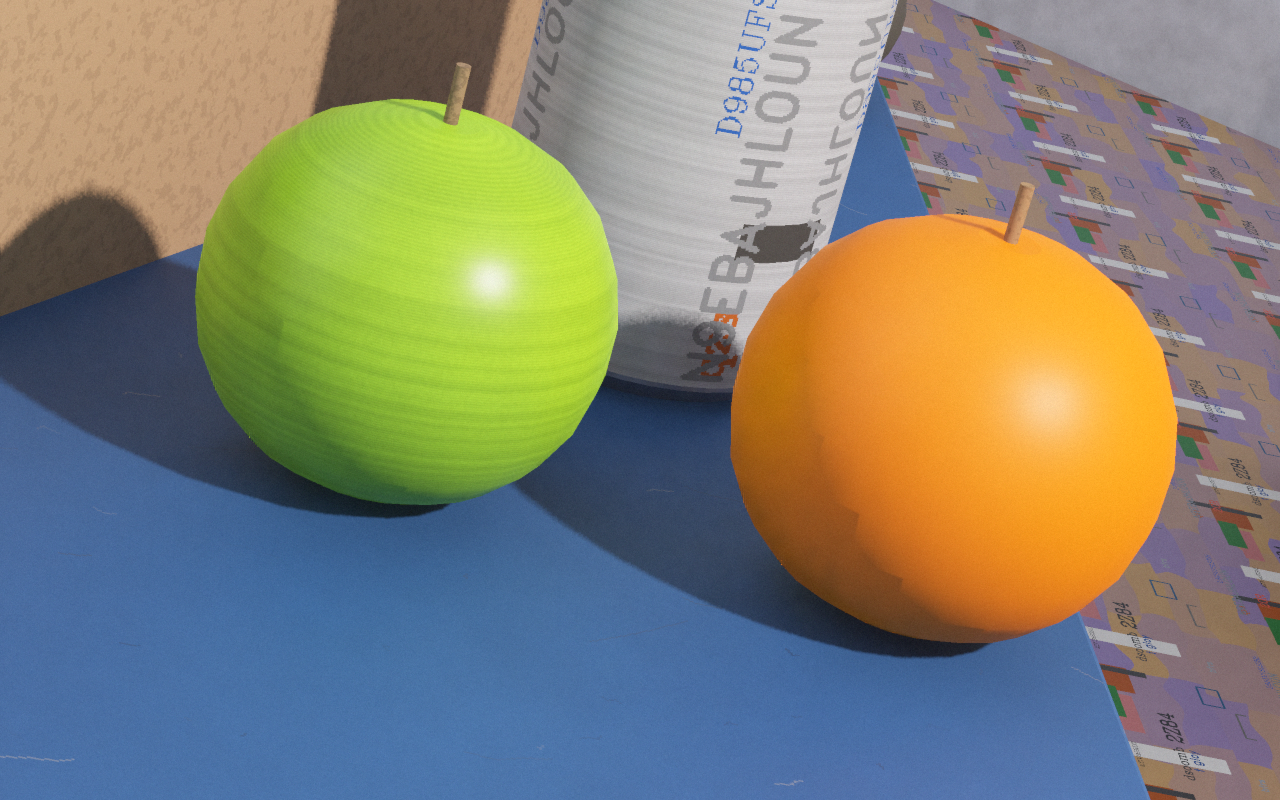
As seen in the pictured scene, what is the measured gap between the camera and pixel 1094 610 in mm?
2809

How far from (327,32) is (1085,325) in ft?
0.638

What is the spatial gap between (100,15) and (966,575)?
7.27 inches

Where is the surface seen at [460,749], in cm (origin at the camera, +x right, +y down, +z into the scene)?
(-2.7, 5.2, 48.4)

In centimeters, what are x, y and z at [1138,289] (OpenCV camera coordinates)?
(55.8, -12.4, 363.4)

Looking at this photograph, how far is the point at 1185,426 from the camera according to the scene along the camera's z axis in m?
3.275

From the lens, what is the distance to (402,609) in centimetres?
52.1

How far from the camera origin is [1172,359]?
11.316ft

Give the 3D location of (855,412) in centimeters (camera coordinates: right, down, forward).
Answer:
(3.5, 0.2, 52.2)

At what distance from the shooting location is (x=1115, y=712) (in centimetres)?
55.3

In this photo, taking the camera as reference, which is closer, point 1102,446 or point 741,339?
point 1102,446

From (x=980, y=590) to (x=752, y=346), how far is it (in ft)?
0.188

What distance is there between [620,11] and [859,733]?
15.2 cm

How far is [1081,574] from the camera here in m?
0.533

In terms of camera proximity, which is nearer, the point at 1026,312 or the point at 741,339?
the point at 1026,312

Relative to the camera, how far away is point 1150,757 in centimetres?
257.7

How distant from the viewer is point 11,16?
552 mm

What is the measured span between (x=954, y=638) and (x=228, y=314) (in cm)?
13.2

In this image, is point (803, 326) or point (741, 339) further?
point (741, 339)

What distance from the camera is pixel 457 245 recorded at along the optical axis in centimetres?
51.8

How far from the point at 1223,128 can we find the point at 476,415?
12.849ft
